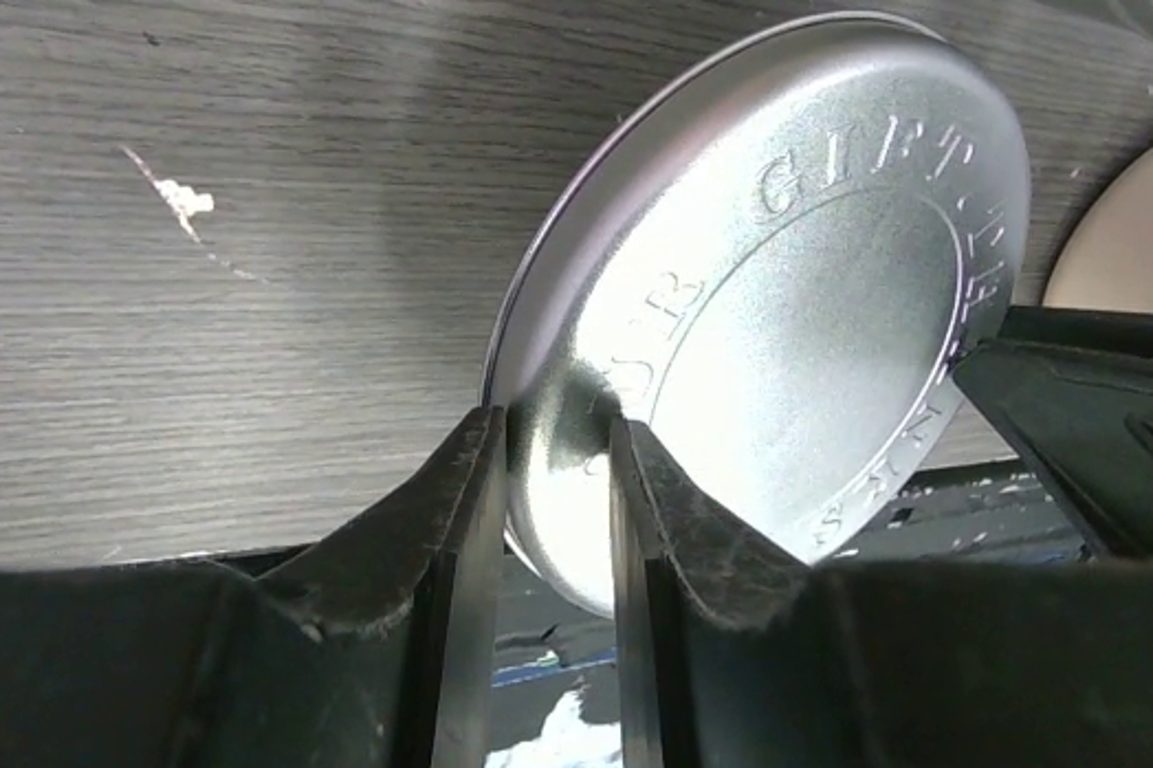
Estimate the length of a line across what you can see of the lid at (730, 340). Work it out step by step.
Real size ~ 12.0 cm
Edges: (543, 575), (959, 56)
Apparent size = sqrt((959 - 543)**2 + (575 - 56)**2) = 665 px
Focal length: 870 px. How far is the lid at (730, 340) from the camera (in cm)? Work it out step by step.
Distance from the camera = focal length * real size / apparent size = 870 * 12.0 / 665 = 15.7 cm
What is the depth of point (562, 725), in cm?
32.8
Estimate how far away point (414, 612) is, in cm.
6.2
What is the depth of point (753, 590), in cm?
7.4
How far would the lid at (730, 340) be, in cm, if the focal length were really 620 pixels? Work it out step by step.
Distance from the camera = focal length * real size / apparent size = 620 * 12.0 / 665 = 11.2 cm
